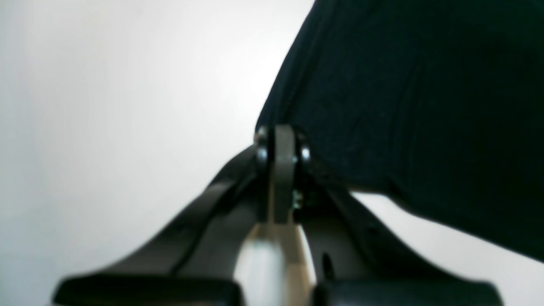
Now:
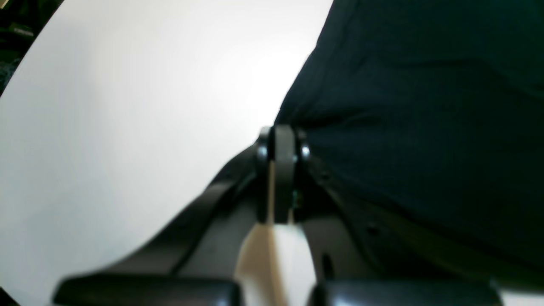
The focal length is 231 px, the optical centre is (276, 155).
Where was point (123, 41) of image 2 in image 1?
out of view
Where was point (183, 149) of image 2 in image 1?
[149, 155]
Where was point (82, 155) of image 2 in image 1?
[10, 160]
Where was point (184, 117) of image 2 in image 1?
[150, 110]
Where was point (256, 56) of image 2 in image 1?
[251, 23]
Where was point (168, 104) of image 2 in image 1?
[127, 89]
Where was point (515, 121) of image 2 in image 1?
out of view
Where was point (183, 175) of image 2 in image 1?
[149, 192]
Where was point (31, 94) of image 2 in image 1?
out of view
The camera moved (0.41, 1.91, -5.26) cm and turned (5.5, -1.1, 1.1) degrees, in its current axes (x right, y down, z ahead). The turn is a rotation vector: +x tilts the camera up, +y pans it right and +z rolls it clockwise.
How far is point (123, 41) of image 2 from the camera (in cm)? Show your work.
Match in image 1: out of view, so can't triangulate
Estimated depth ≈ 21.1 cm
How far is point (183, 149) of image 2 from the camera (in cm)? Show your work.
Match in image 1: (149, 155)
Lens distortion: small
With the camera's turn undone = (149, 155) rotated by (-5.5, 1.1, -1.1) degrees = (154, 180)
Shift in y = 180 − 149 = 31 px
Pixels from centre = 180 − 155 = 25 px
Depth = (focal length × move down − pixels from centre × move ahead) / shift = (231 × 1.91 − 25 × (-5.26)) / 31 = (441.21 − (-131.5)) / 31 = 572.71 / 31 = 18.5 cm
